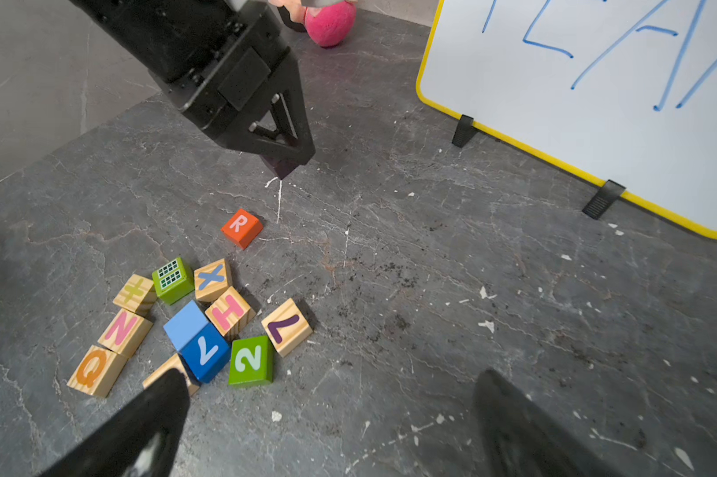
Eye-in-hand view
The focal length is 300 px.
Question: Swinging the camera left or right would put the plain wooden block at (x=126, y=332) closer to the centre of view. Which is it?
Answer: left

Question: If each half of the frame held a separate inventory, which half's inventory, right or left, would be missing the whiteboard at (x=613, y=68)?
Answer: left

